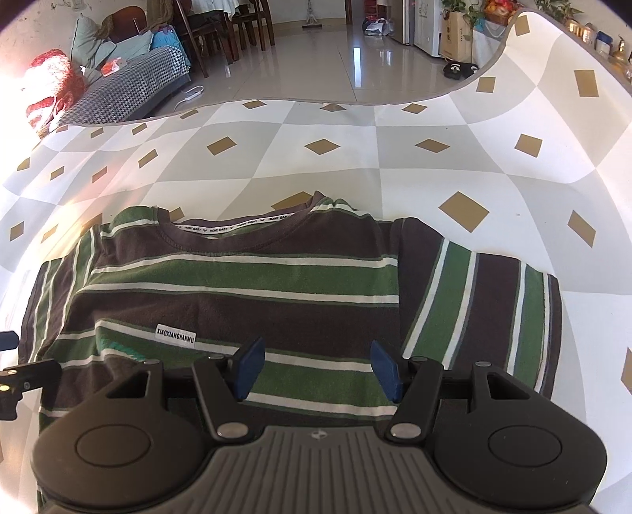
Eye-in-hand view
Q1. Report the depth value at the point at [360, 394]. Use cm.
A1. About 18.0 centimetres

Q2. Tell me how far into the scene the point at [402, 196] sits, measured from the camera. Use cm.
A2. About 29.4 centimetres

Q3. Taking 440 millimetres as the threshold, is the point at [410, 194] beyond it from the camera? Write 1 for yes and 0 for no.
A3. 0

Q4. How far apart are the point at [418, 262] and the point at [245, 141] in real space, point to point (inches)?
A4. About 14.7 inches

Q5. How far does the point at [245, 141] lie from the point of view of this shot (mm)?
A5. About 457 millimetres

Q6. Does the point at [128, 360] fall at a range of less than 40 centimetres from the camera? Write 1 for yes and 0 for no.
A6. 1

